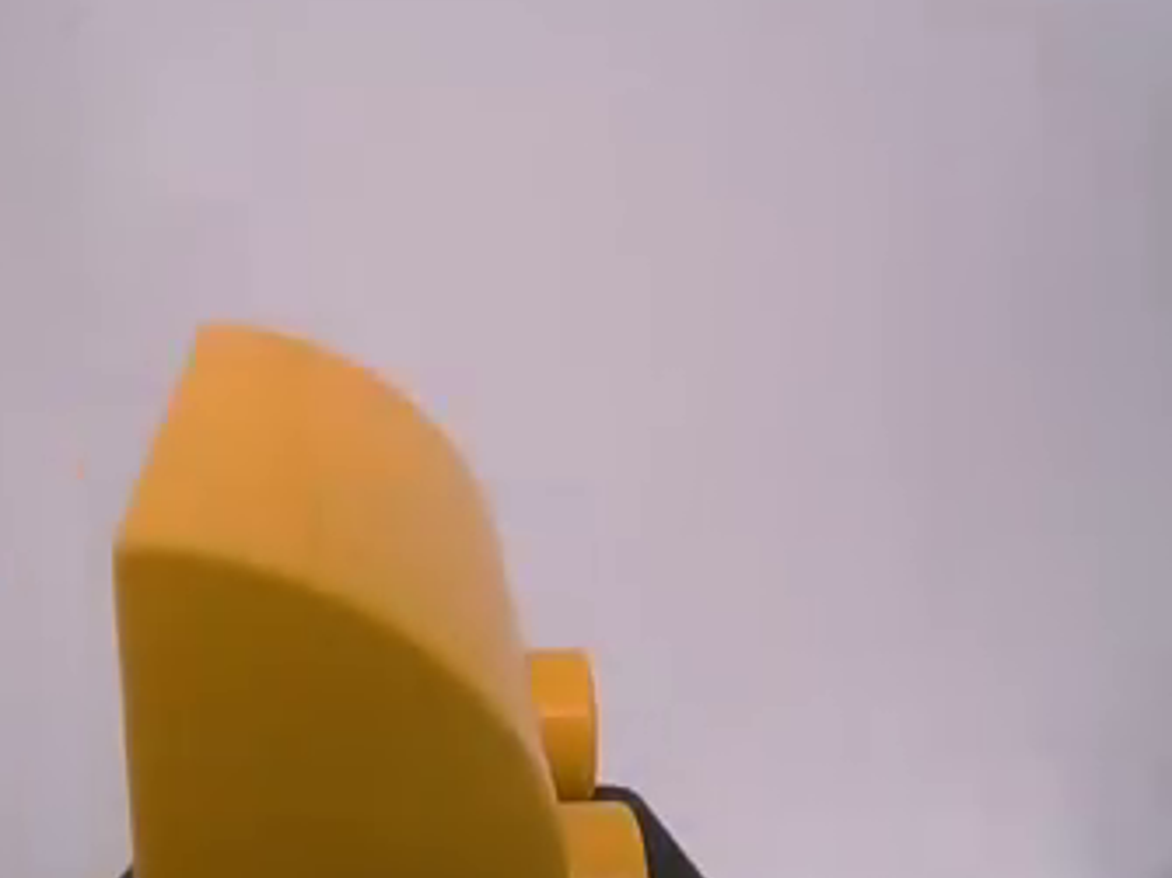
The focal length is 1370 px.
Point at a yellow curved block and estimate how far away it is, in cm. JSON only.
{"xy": [344, 813], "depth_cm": 6.8}
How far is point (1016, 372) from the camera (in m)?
0.297
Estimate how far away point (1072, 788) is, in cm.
25.3
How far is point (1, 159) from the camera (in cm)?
35.9
